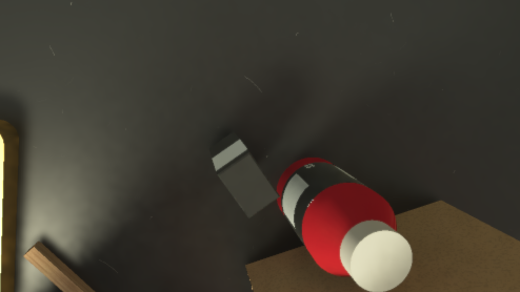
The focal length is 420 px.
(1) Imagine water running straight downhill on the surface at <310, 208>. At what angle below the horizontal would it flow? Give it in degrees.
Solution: 89
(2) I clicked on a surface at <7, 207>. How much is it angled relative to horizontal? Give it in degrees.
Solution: 90
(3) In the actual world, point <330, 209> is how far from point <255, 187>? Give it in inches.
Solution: 1.6
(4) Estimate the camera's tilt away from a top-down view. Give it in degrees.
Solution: 15
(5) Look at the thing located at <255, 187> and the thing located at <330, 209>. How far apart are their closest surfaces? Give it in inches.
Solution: 0.7
